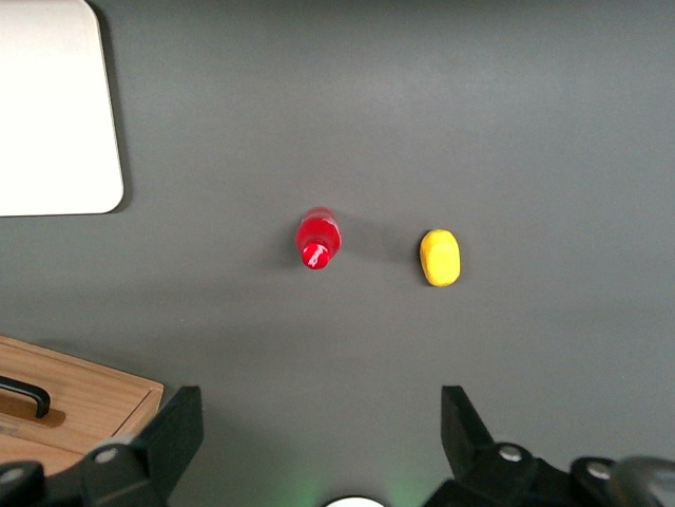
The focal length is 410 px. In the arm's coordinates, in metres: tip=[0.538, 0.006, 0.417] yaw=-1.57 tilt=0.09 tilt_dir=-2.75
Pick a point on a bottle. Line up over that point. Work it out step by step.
Bottle: at (317, 237)
Where the gripper would land: (324, 249)
Gap right in the picture ≈ -0.007 m
Gap up in the picture ≈ 0.009 m
Picture right, in the arm's axes = (cos(yaw), sin(yaw)) = (cos(-1.57), sin(-1.57)) = (0.001, -1.000)
Picture up, in the arm's axes = (-sin(yaw), cos(yaw)) = (1.000, 0.001)
Move = gap right × picture right + gap up × picture up = -0.007 × (0.001, -1.000) + 0.009 × (1.000, 0.001) = (0.009, 0.007) m
Target = tip + move = (0.538, 0.006) + (0.009, 0.007) = (0.547, 0.013) m
Distance to move = √(0.009² + 0.007²) = 0.011 m
Lined up already (within 0.02 m)? 0.011 < 0.02, so yes
